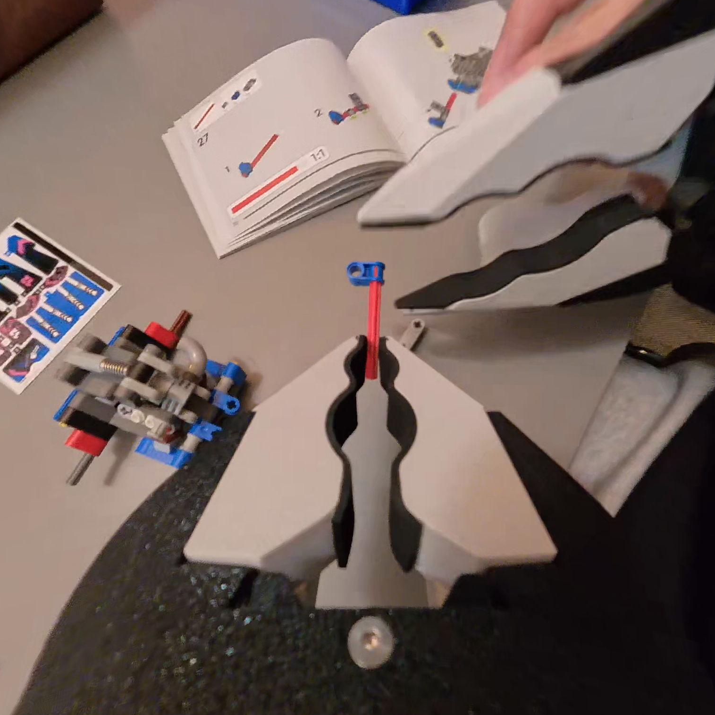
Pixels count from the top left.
- Work out whether the surface at (595, 433) or the surface at (611, 592) is the more distant one.
- The surface at (595, 433) is farther.
- Which is more close to camera, the surface at (5, 387) or the surface at (378, 534)?
- Should be the surface at (378, 534).
- What distance separates the surface at (417, 46) from the surface at (5, 387)?
- The distance is about 32.9 cm.
- What's the distance from my viewpoint to the surface at (282, 287)?
- I'd say 23.2 cm.
- Kindly provide the distance between the surface at (611, 592) and the surface at (378, 534).
- roughly 14.4 cm
